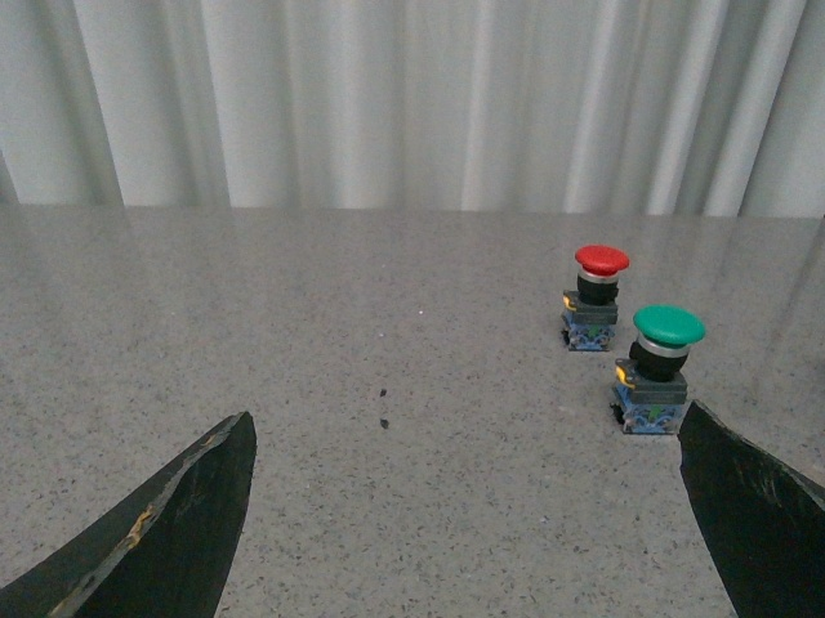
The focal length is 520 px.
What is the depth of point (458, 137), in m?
0.67
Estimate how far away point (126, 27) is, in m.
0.61
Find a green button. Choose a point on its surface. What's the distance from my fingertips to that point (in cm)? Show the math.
Where the fingertips would meet: pixel (457, 424), depth ≈ 10.2 cm
Green button: pixel (665, 325), depth ≈ 29.4 cm
Ahead = object depth - fingertip depth = 29.4 - 10.2 = 19.2 cm
Right of the fingertips ≈ 13.6 cm
Down from the fingertips ≈ -1.7 cm
Distance = √(ahead² + right² + down²) = √(19.2² + 13.6² + (-1.7)²) = 23.6 cm
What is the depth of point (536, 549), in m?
0.25
